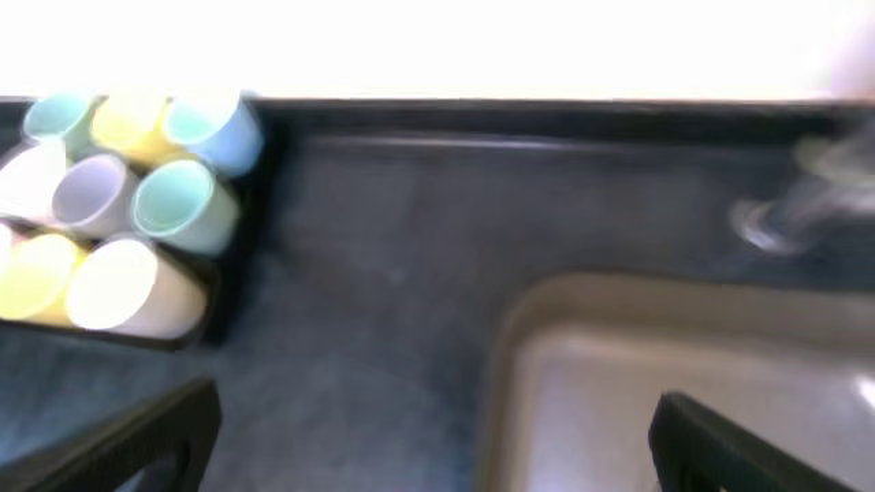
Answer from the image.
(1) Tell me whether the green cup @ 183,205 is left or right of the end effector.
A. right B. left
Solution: B
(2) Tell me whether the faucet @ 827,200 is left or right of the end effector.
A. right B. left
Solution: A
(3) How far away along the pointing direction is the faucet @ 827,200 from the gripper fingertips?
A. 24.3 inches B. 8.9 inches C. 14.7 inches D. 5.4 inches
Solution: B
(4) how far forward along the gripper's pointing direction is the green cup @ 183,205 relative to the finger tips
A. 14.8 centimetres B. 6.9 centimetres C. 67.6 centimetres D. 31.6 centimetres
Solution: D
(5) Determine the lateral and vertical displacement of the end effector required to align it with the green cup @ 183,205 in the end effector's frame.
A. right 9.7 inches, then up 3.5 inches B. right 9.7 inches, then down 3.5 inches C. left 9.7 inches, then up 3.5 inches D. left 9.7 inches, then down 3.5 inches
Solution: D
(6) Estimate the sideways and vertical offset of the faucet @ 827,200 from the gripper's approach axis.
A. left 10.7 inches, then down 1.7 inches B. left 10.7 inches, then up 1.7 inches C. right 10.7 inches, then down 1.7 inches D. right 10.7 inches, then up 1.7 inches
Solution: C
